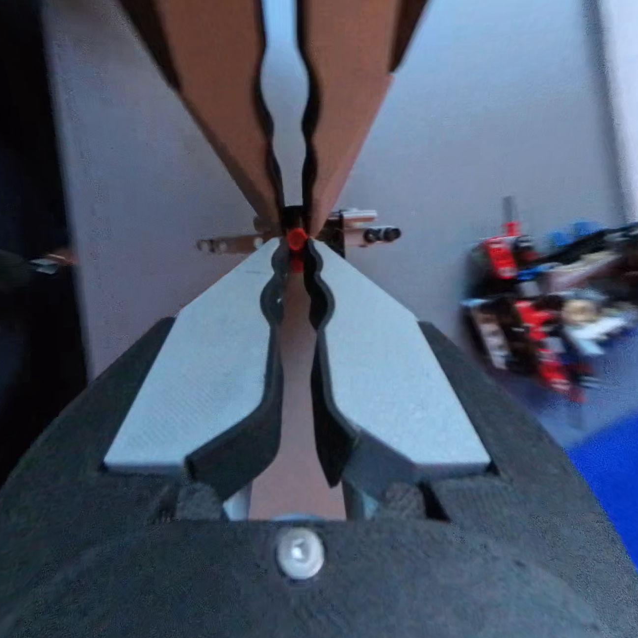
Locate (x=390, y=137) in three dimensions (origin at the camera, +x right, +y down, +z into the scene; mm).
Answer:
(42, -110, 229)

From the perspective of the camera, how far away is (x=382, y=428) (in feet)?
0.239

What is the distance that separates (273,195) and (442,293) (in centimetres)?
14.0

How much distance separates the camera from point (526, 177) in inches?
9.30

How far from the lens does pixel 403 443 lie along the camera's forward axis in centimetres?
7.1

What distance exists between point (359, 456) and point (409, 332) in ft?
0.109

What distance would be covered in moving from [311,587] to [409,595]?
1.1 cm

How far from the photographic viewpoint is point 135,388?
0.077m

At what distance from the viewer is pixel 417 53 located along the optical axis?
22.7cm

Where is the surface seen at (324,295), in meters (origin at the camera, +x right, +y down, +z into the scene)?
(0.001, -0.007, 0.105)

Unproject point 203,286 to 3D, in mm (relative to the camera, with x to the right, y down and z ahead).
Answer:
(-68, -20, 229)

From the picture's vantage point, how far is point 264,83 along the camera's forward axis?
22.1 cm

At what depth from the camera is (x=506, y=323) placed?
0.709ft

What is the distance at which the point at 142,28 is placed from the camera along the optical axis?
0.093 meters

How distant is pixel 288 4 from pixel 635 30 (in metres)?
0.208

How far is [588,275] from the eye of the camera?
212mm

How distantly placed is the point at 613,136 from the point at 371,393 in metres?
0.263
